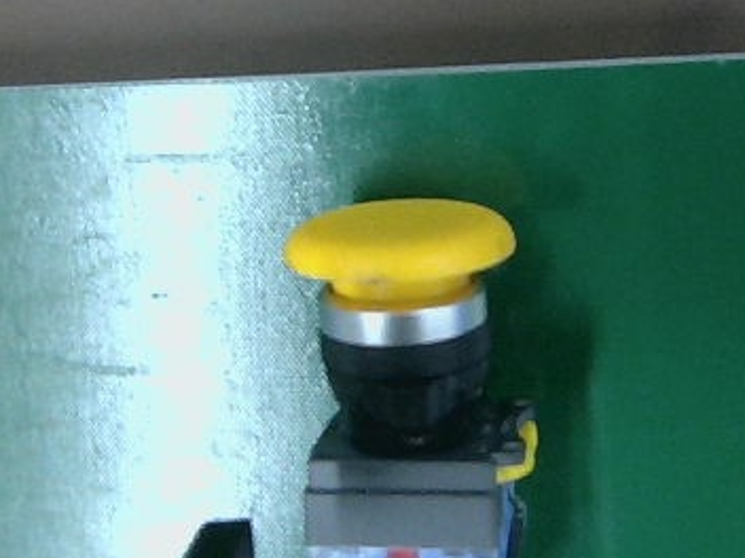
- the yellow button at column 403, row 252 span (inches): 1.6
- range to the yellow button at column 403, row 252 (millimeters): 165
